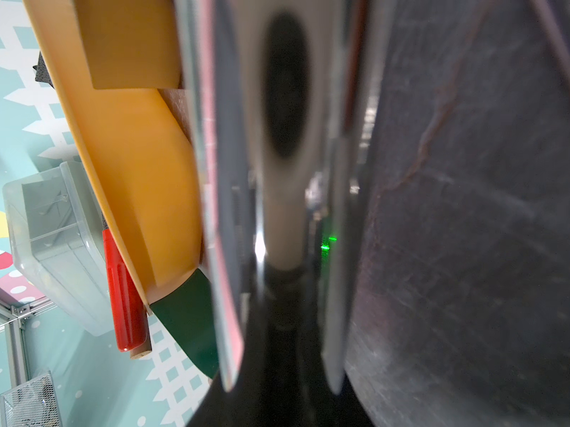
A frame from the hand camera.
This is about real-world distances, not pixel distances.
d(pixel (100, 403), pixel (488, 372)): 94.9 cm
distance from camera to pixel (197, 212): 20.6 cm
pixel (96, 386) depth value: 68.7 cm
